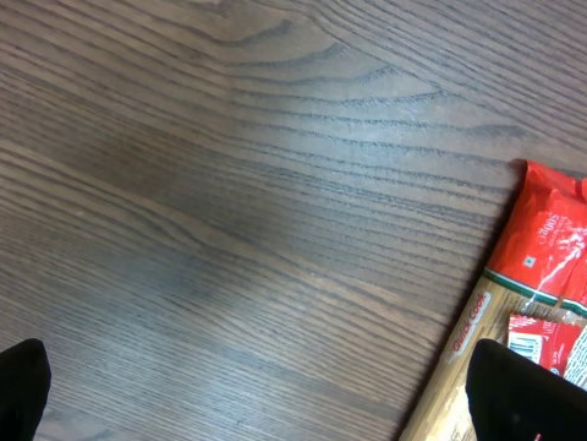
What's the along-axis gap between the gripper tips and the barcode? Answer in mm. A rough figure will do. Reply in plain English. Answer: 92 millimeters in the pointing direction.
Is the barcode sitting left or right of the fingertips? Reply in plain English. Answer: Right for the barcode.
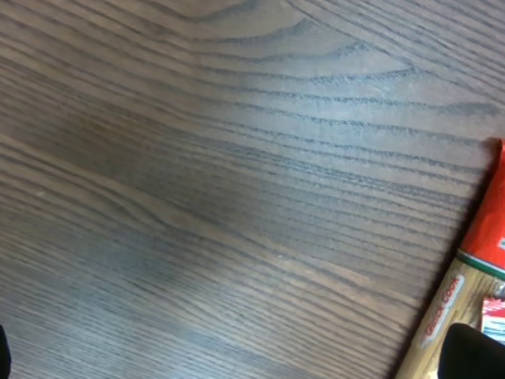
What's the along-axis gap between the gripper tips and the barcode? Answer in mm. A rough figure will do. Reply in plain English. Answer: 93 millimeters in the pointing direction.
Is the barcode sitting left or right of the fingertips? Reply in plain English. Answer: Right for the barcode.
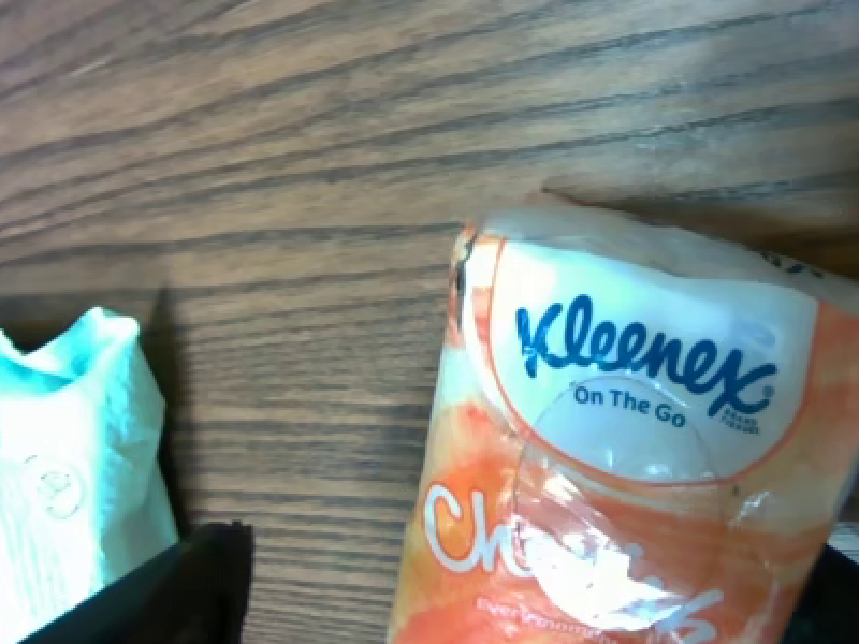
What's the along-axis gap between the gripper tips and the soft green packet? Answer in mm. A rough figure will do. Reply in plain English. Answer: 33 millimeters in the pointing direction.
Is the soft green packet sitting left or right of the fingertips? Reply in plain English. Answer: Left for the soft green packet.
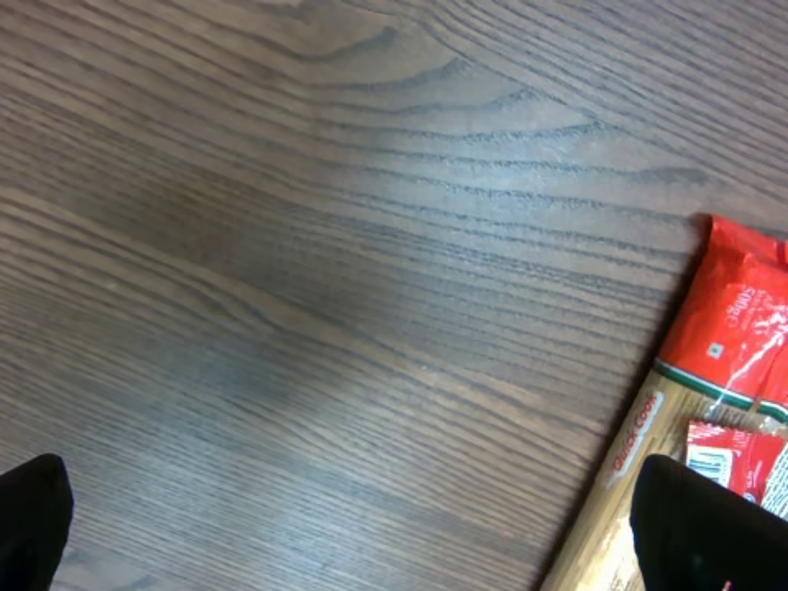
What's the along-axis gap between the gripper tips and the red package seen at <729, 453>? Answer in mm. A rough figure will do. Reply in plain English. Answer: 93 millimeters in the pointing direction.
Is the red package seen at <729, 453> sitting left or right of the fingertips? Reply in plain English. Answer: Right for the red package seen at <729, 453>.
